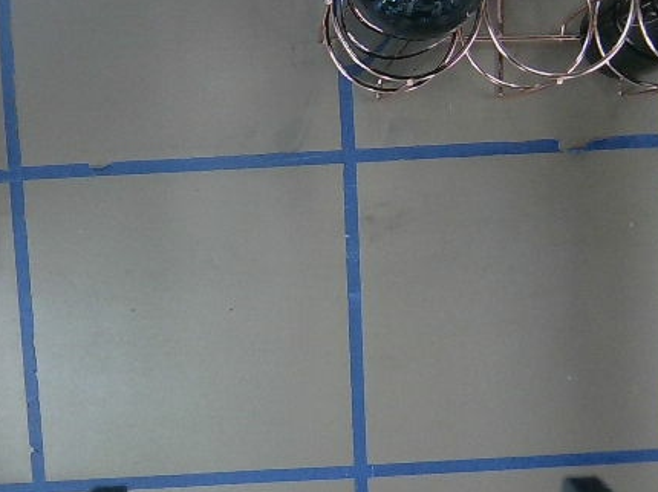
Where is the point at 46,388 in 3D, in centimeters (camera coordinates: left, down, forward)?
(21.3, 10.8, 52.7)

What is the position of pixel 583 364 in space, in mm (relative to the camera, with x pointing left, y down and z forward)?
(-193, 90, 549)

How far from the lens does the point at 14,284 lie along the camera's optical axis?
1.696ft

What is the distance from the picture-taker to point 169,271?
1.715ft

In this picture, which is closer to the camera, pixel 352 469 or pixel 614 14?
pixel 614 14

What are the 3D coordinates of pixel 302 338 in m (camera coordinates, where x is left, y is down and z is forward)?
(0.020, 0.070, 0.534)

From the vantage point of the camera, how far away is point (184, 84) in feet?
1.667

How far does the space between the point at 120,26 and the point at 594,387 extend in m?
0.445

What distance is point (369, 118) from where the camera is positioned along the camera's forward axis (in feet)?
1.703

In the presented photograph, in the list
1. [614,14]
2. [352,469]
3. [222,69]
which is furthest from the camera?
[352,469]

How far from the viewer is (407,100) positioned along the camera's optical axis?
0.519 meters

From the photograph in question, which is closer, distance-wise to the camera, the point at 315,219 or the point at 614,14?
the point at 614,14

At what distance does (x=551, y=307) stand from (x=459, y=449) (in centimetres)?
12.9

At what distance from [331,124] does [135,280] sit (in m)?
0.186

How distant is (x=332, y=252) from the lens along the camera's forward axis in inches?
20.80

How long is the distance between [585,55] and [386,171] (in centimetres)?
16.5

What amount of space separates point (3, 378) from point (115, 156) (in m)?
0.189

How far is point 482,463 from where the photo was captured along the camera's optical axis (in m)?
0.552

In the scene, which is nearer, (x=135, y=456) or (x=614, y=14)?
(x=614, y=14)

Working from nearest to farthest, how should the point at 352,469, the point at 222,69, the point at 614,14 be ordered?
1. the point at 614,14
2. the point at 222,69
3. the point at 352,469

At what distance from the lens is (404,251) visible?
0.531 m

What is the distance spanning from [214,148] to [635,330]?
34.5cm

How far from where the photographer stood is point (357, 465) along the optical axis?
0.547m
